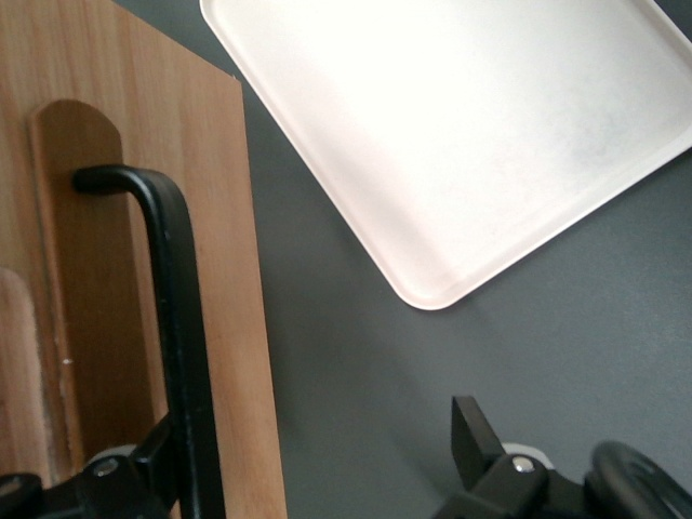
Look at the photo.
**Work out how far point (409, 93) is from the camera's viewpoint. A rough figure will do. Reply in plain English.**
The photo places point (409, 93) at a depth of 0.35 meters.

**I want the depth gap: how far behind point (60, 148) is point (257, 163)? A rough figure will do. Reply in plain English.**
The extra depth of point (257, 163) over point (60, 148) is 0.28 meters.

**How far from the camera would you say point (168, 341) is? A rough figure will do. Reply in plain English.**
Along the camera's viewing axis, point (168, 341) is 0.12 meters out.

